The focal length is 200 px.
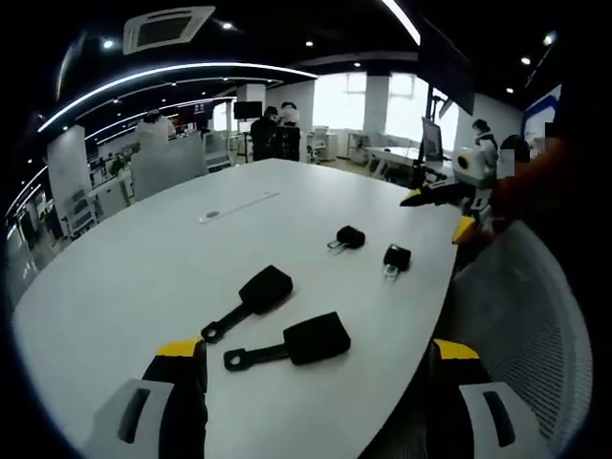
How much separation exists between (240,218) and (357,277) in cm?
34.4

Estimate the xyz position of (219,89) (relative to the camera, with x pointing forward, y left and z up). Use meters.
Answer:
(4.639, 3.079, 5.004)

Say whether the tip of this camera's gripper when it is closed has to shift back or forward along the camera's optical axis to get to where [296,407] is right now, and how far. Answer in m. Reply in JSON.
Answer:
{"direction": "forward", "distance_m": 0.052}

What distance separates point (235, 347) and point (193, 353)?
181mm

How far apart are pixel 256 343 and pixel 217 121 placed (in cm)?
707.3

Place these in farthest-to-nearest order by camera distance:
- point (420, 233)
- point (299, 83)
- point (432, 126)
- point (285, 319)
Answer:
point (299, 83) > point (432, 126) > point (420, 233) > point (285, 319)

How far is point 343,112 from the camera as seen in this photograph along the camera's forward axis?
4270 mm

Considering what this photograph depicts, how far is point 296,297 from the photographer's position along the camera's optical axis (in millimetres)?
302

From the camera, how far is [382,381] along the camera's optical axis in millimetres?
192

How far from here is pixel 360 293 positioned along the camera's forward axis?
1.025 ft

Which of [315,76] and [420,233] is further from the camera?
[315,76]

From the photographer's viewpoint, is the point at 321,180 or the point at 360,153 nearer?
the point at 321,180

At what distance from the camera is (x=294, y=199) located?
0.620m

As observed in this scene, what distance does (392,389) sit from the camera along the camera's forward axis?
0.594ft

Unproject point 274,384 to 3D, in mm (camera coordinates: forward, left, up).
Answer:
(189, 45, -163)

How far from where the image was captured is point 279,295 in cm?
28.6

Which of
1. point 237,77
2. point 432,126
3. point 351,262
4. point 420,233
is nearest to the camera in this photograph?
point 351,262

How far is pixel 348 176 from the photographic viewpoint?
2.862ft

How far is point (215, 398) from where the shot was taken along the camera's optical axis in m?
0.163

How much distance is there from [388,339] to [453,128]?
4406mm

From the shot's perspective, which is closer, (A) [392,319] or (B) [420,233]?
(A) [392,319]

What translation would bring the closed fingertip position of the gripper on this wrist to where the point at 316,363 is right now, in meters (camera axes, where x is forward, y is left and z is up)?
(0.100, 0.001, -0.088)

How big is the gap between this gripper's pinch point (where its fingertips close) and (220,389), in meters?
0.171

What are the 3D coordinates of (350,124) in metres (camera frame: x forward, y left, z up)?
(4.305, -0.889, 2.900)

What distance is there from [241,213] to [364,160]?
14.225ft

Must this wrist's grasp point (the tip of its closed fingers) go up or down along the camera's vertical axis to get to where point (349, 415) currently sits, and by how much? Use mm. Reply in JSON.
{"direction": "down", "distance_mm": 129}

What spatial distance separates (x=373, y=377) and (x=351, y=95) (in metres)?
5.386
